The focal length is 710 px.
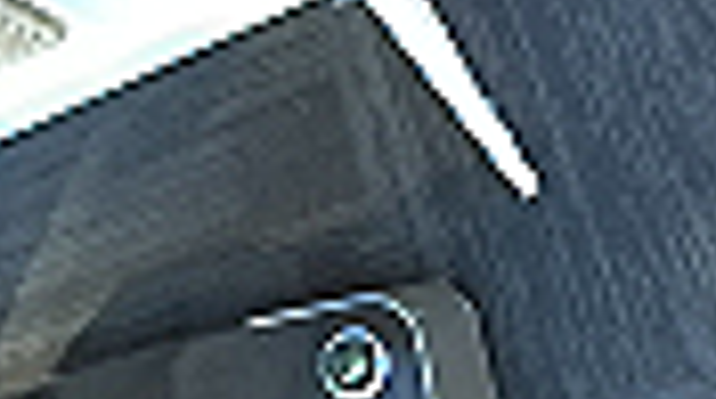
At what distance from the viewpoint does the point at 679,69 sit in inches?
30.69

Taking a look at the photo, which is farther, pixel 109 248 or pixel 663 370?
pixel 109 248

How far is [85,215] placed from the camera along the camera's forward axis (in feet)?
3.502

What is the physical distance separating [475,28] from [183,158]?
0.441 metres

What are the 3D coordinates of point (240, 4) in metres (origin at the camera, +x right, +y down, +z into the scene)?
(-0.152, -0.257, 0.962)

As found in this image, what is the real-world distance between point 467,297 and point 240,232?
322 mm

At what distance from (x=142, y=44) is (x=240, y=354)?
54.0 centimetres

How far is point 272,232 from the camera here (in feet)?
3.091

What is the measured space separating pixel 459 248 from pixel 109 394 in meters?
0.400

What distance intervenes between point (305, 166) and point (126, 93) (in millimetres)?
324

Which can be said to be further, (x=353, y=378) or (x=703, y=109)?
(x=703, y=109)

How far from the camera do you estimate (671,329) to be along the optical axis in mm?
724

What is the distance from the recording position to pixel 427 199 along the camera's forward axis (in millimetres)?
868

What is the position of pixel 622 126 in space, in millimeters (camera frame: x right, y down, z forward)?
(307, -85, 793)

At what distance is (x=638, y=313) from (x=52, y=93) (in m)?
0.851

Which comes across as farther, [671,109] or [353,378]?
[671,109]

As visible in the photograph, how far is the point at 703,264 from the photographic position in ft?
2.378

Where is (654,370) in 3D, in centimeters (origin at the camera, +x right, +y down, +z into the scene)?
(31.6, 18.2, 72.1)

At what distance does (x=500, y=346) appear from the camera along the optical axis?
79.4cm

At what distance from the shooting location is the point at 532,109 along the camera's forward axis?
839mm

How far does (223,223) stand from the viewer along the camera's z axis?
973mm
